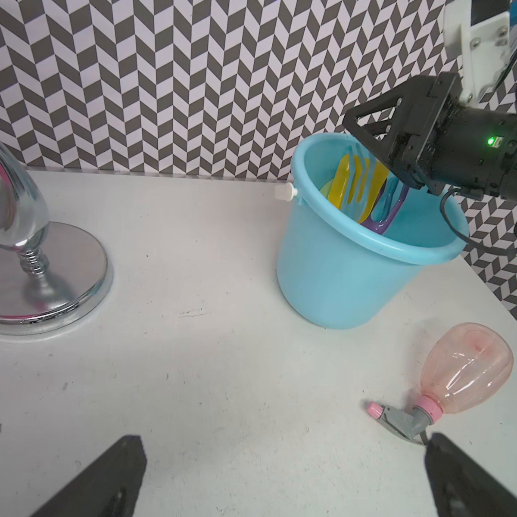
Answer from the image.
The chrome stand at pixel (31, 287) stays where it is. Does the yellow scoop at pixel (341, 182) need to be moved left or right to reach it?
left

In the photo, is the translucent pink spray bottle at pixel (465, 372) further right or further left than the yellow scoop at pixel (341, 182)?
right

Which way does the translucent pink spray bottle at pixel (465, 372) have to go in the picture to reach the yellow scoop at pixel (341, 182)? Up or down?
up

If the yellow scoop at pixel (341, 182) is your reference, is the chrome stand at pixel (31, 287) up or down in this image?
down

